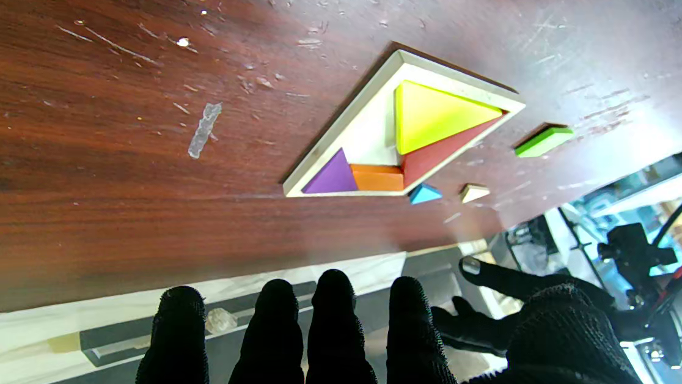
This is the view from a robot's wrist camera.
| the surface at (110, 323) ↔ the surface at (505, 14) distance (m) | 0.546 |
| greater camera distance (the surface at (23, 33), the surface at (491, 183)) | surface at (491, 183) |
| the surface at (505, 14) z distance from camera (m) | 0.204 |
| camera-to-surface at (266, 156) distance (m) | 0.259 |
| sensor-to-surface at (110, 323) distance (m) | 0.434 |
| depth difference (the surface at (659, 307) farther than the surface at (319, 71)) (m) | 0.048 |
